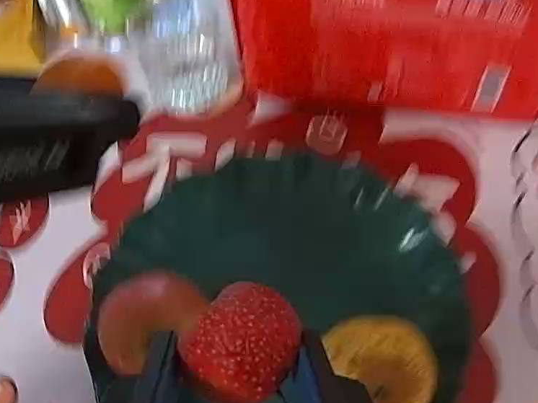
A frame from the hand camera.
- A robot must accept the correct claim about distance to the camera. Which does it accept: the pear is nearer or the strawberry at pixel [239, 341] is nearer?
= the strawberry is nearer
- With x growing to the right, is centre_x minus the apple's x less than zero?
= no
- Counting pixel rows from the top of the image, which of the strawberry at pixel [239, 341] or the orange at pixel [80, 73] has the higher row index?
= the strawberry
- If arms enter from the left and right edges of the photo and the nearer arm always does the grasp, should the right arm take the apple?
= no
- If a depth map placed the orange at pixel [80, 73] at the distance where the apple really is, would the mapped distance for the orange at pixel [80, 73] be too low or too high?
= too high
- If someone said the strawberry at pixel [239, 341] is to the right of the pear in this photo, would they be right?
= no
